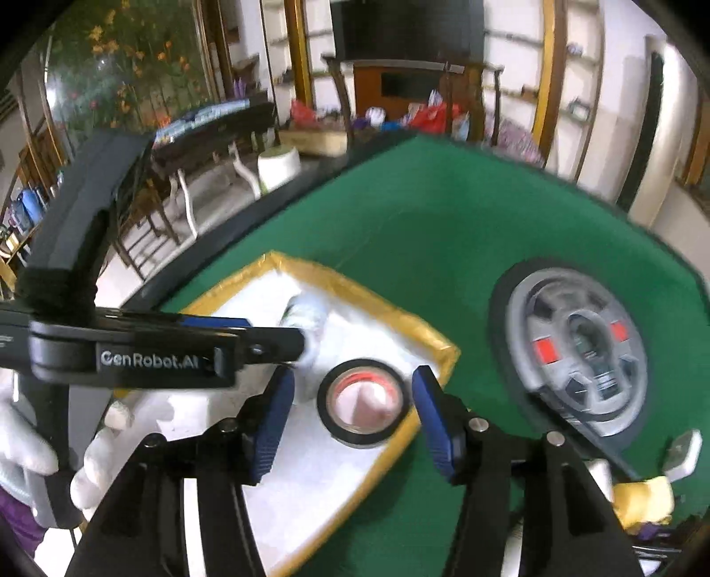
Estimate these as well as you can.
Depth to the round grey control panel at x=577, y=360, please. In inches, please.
7
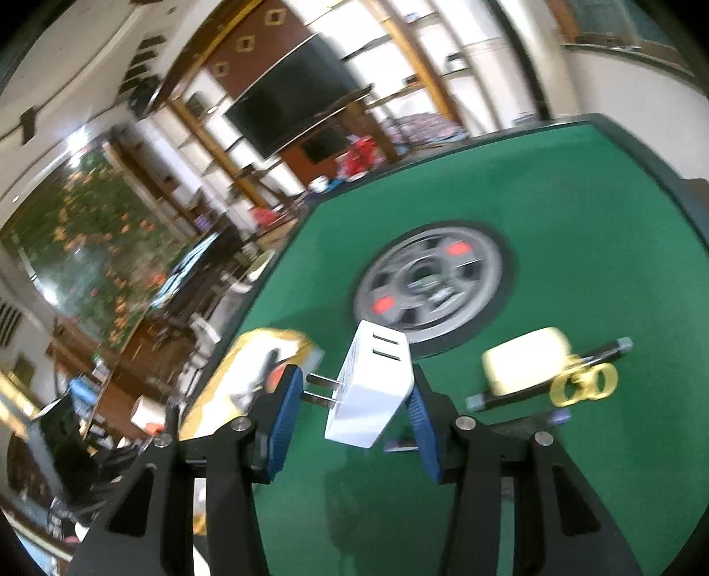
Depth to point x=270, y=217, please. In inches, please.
105
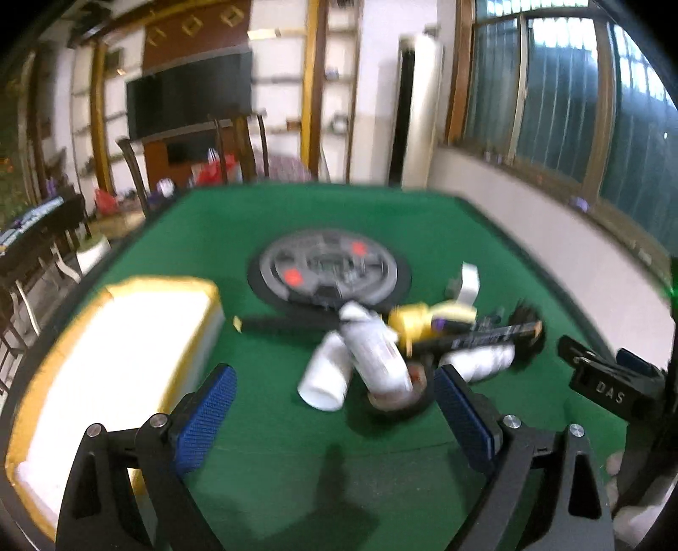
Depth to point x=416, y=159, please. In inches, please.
69
